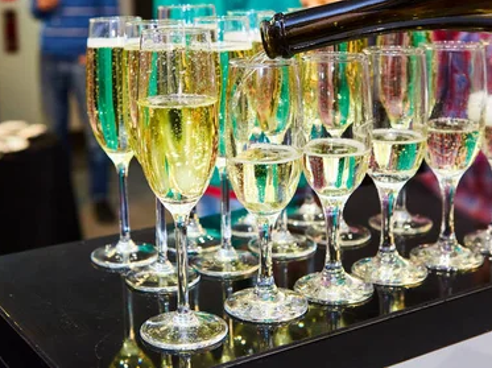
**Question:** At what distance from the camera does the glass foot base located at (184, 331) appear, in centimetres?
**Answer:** 84.0 centimetres

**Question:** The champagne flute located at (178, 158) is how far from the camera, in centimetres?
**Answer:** 82.2 centimetres

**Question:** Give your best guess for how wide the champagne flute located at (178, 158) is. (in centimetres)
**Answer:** 5.1 centimetres

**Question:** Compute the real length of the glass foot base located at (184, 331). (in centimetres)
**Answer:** 5.9 centimetres

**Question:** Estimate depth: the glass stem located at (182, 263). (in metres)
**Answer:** 0.857 metres

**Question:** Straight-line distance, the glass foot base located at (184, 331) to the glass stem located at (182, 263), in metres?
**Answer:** 0.048 metres

